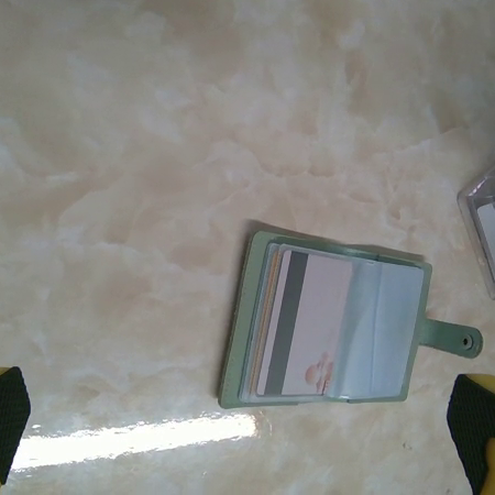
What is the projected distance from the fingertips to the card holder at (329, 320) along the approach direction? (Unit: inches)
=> Approx. 6.0 in.
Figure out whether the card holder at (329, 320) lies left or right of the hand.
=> Going by the photo, right.
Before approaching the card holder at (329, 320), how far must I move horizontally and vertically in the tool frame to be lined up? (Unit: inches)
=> Move the gripper 2.3 in right and 3.8 in down.
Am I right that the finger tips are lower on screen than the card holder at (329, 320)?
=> Yes.
